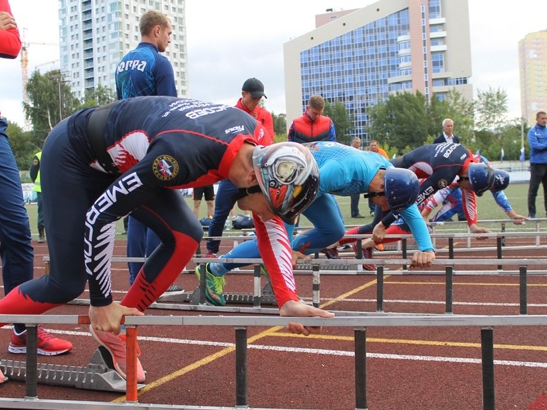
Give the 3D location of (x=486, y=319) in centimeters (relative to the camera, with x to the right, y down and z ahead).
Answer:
(100, 54, 294)

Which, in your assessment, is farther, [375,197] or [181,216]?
[375,197]

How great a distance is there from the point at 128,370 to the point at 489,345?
6.13 feet

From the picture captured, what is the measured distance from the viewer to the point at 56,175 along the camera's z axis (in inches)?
138

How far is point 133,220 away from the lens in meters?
5.71

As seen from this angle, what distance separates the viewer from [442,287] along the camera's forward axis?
23.9 feet

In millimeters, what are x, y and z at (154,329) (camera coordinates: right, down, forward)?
(-1030, 1076, 5457)

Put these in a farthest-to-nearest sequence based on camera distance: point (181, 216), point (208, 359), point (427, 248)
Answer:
point (427, 248), point (208, 359), point (181, 216)

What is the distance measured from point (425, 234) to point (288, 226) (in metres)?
1.23

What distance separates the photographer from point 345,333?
509cm

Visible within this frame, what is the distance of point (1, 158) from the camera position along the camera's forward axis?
4.12 m

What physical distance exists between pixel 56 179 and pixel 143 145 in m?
0.68

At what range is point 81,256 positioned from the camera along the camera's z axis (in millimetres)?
3500

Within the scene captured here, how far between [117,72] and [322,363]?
3.17m

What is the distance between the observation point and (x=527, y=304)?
6249 millimetres

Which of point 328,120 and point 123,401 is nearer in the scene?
point 123,401

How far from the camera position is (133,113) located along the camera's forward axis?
3.30 m

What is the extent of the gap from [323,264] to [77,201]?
2.85 m

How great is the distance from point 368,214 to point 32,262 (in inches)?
645

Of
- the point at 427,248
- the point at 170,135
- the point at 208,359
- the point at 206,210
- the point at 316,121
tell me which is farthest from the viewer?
the point at 206,210

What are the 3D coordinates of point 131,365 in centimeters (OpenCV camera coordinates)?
(-76, 86, 339)

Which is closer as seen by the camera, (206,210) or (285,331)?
(285,331)

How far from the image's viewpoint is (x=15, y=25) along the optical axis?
4283 millimetres
